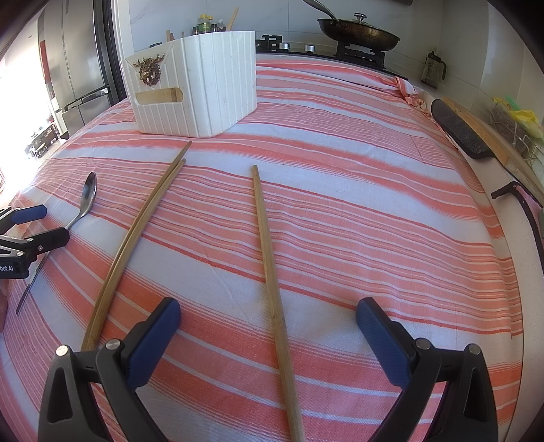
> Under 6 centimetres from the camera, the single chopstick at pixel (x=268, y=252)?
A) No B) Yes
A
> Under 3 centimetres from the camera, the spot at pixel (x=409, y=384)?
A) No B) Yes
A
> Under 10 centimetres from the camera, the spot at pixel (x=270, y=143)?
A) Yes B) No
B
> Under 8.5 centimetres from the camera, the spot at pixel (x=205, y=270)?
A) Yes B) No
B
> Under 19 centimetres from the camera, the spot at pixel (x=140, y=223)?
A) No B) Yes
B
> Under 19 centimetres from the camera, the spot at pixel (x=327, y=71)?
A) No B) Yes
A
